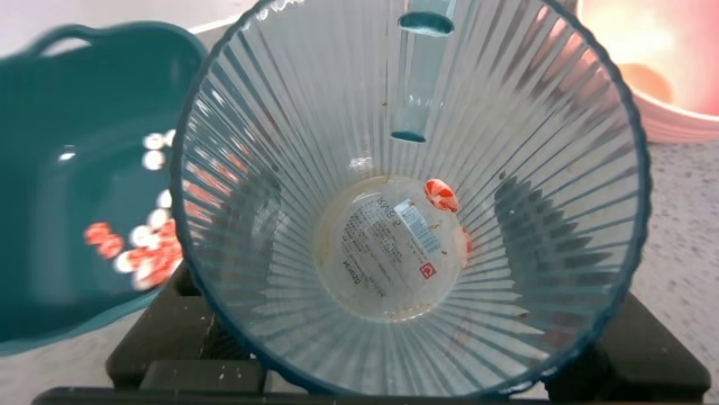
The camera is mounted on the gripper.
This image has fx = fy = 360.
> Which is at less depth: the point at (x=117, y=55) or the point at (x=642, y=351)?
the point at (x=642, y=351)
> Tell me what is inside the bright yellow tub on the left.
The tub on the left is dark teal, not yellow, and it holds small red and white pieces.
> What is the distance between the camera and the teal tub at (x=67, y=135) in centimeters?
approx. 30.4 centimeters
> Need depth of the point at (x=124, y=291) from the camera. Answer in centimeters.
approx. 26.6 centimeters
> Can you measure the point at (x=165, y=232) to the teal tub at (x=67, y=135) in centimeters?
approx. 13.0 centimeters
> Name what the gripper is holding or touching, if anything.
A clear ribbed cup
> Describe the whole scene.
A clear, ribbed cup with a blue-green rim fills the middle of the view, with black gripper fingers at its lower sides and a small red and white piece inside near a printed label. To the left is a dark teal tub holding several red and white pieces. A pink container sits at the upper right on a speckled grey surface.
